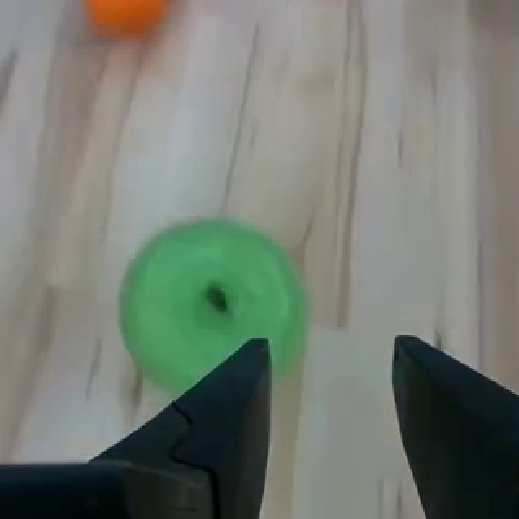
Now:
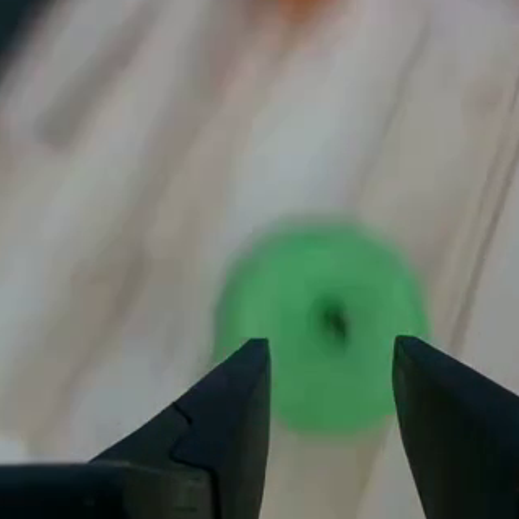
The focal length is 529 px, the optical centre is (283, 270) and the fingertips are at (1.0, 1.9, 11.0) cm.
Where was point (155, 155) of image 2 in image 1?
[40, 198]
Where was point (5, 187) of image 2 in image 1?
out of view
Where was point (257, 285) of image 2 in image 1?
[153, 287]
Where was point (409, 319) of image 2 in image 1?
[290, 296]
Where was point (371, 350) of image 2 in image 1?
[256, 327]
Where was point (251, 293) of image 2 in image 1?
[147, 295]
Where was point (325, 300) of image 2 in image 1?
[212, 289]
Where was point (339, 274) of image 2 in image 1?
[224, 265]
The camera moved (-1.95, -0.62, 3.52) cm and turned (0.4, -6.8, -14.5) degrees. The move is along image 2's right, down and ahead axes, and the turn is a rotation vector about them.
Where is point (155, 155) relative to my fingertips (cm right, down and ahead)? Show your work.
Match in image 1: (40, 198)
Lens distortion: small, but the parallax is too slight for a reliable depth
Estimated depth ≈ 25.0 cm
Right of the camera = (x - centre x) × depth / focal length = (155 - 283) × 25.0 / 529 = -6.0 cm
Down from the camera = (y - centre y) × depth / focal length = (155 - 270) × 25.0 / 529 = -5.4 cm
Offset = (right, down, depth) - fingertips = (-6.0, -5.4, 25.0) - (1.0, 1.9, 11.0) = (-7.0, -7.3, 14.0) cm
Between the fingers? no
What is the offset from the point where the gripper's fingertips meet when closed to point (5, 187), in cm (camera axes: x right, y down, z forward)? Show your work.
Match in image 1: out of view, so can't triangulate
Estimated depth ≈ 23.6 cm
Right of the camera = (x - centre x) × depth / focal length = (5 - 283) × 23.6 / 529 = -12.4 cm
Down from the camera = (y - centre y) × depth / focal length = (187 - 270) × 23.6 / 529 = -3.7 cm
Offset = (right, down, depth) - fingertips = (-12.4, -3.7, 23.6) - (1.0, 1.9, 11.0) = (-13.4, -5.6, 12.6) cm
Between the fingers? no
